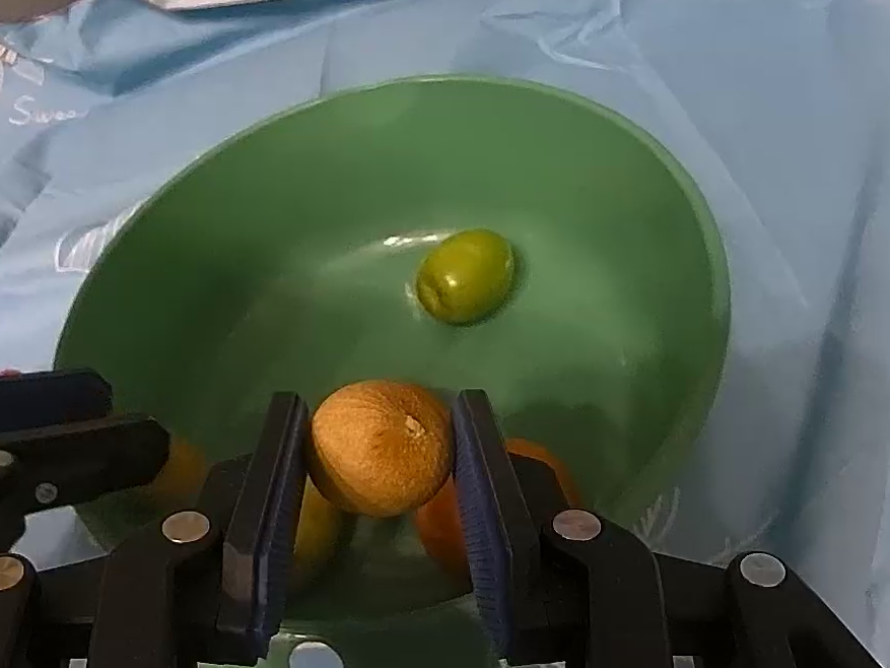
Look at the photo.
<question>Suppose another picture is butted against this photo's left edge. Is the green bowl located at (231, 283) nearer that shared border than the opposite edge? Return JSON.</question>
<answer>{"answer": "yes"}</answer>
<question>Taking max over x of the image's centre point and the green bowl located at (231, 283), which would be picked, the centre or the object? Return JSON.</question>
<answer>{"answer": "the centre"}</answer>
